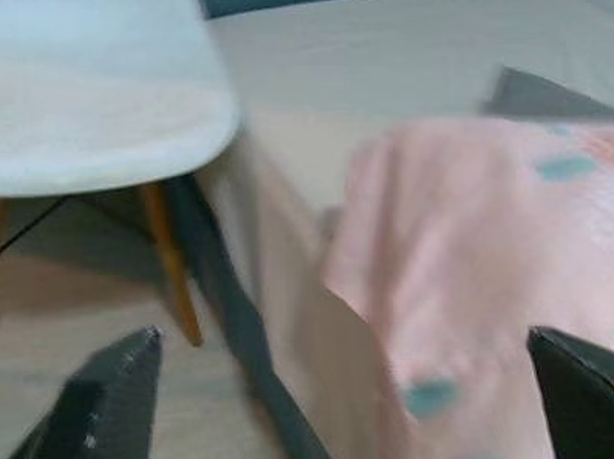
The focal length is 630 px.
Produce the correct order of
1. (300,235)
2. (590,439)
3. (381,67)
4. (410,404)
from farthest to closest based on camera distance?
(381,67) → (300,235) → (410,404) → (590,439)

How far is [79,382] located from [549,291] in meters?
0.310

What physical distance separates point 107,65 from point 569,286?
721 mm

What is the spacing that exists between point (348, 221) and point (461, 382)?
25.3 centimetres

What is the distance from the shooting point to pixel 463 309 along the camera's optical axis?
376 millimetres

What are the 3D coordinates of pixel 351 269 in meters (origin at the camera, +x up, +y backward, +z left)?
(-0.037, -0.558, -0.040)

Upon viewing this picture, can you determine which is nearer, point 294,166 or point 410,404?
point 410,404

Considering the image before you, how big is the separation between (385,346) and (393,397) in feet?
0.117

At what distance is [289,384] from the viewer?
75.8 cm

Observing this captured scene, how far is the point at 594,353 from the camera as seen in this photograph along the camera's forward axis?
95 millimetres

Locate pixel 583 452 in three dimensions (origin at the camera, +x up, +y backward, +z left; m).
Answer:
(-0.033, -0.091, -0.041)

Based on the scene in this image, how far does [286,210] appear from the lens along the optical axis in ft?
2.457

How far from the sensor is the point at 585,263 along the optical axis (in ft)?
1.161

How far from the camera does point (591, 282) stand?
0.344 metres

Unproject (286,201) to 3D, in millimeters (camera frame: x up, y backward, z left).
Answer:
(32, -753, 23)

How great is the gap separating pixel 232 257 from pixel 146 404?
78.3 centimetres

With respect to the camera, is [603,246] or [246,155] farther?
[246,155]

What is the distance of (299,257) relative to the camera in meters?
0.729

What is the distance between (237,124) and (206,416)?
46.7 centimetres

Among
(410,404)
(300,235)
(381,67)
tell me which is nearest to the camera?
(410,404)

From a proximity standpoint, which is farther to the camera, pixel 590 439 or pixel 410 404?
pixel 410 404

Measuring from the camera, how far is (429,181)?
0.486 m

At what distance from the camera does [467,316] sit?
37.0 cm
